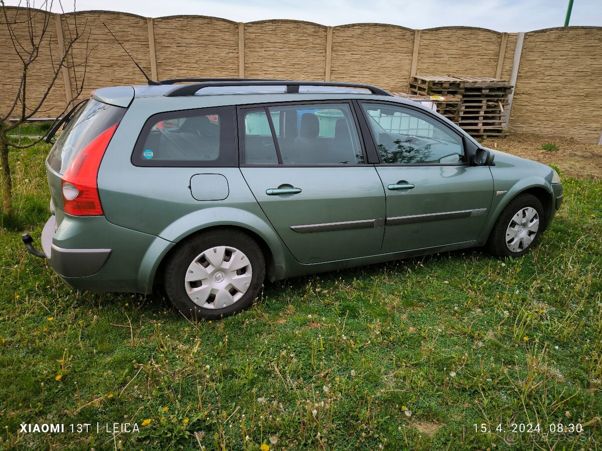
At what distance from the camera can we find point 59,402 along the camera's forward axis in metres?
2.41

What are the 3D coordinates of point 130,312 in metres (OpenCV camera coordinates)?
(-1.29, 0.66, 3.28)

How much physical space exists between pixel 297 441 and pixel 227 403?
463 mm

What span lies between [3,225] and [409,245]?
4183 millimetres

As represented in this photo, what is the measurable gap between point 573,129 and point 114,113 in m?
12.3

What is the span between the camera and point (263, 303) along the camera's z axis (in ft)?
11.4

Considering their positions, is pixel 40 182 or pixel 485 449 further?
pixel 40 182

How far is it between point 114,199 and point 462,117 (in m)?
10.2

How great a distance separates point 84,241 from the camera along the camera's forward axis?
110 inches

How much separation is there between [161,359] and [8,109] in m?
10.8

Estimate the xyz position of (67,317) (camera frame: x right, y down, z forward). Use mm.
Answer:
(-1699, 670, 3164)

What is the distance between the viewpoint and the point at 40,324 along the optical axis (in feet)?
10.2

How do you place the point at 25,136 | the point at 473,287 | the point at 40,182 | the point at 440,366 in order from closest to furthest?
the point at 440,366 < the point at 473,287 < the point at 40,182 < the point at 25,136

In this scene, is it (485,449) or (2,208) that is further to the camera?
(2,208)

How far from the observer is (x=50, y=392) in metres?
2.48

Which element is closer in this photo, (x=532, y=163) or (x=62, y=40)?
(x=532, y=163)

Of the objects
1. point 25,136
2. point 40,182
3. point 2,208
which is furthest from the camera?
point 25,136

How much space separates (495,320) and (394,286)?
864 millimetres

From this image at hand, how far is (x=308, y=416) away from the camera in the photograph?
2305 mm

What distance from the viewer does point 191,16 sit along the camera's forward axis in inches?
424

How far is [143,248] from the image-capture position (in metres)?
2.90

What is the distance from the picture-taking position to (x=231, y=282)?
3.21 m

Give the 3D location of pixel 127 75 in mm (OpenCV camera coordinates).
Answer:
(-4393, -3785, 10992)
